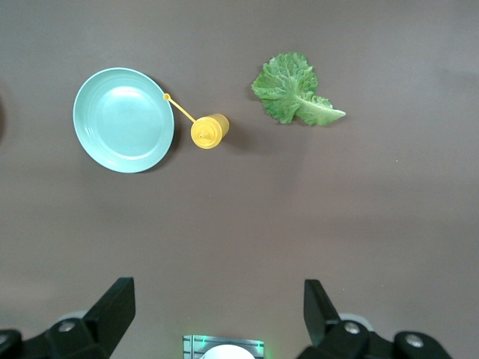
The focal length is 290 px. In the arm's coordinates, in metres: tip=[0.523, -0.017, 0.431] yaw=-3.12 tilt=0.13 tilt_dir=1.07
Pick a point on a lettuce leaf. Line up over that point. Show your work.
Lettuce leaf: pixel (285, 85)
Spot straight below the gripper: (247, 162)
Offset right in the picture ≈ 0.071 m
Offset up in the picture ≈ 0.145 m
Picture right, in the arm's axes = (cos(yaw), sin(yaw)) = (cos(-3.12), sin(-3.12)) = (-1.000, -0.022)
Picture up, in the arm's axes = (-sin(yaw), cos(yaw)) = (0.022, -1.000)
Move = offset right * picture right + offset up * picture up = 0.071 * (-1.000, -0.022) + 0.145 * (0.022, -1.000) = (-0.068, -0.147) m
Target = tip + move = (0.523, -0.017) + (-0.068, -0.147) = (0.455, -0.164) m
Distance to move = sqrt((-0.068)^2 + (-0.147)^2) = 0.162 m
Lined up to begin with (within 0.02 m)? 0.162 >= 0.02, so no
